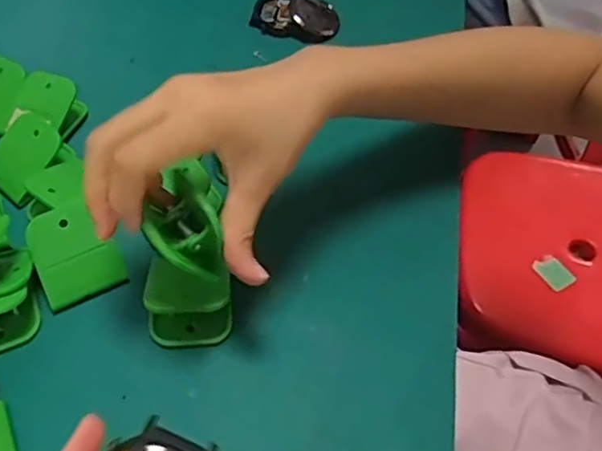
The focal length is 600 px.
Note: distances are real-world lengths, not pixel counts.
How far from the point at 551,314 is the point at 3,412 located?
56.2 centimetres

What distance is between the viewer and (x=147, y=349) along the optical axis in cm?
34.1

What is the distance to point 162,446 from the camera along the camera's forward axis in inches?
8.76

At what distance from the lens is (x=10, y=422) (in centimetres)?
31.0

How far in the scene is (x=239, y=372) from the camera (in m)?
0.340

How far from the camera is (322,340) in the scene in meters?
0.354

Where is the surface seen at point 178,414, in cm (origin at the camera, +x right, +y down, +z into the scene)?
(-6.6, 9.9, 32.8)

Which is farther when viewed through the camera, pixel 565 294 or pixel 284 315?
pixel 565 294

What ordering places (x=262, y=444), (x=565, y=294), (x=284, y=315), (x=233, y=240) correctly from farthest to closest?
(x=565, y=294)
(x=284, y=315)
(x=262, y=444)
(x=233, y=240)

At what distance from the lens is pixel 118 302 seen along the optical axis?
0.355m

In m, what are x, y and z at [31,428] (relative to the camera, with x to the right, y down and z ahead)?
(-0.140, 0.105, 0.312)

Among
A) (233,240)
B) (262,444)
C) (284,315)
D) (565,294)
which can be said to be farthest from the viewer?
(565,294)

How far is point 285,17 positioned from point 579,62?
0.749 ft

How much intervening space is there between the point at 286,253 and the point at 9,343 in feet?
0.557

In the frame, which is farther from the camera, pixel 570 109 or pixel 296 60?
pixel 570 109

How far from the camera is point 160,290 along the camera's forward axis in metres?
0.325

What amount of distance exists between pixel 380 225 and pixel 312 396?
121 millimetres

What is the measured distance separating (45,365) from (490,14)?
687 mm

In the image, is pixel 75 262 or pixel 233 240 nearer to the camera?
pixel 233 240

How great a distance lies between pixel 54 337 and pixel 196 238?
113mm

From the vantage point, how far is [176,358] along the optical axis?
340 millimetres

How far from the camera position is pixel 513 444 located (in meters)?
0.461

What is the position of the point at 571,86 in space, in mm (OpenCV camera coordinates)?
(159, -84, 373)
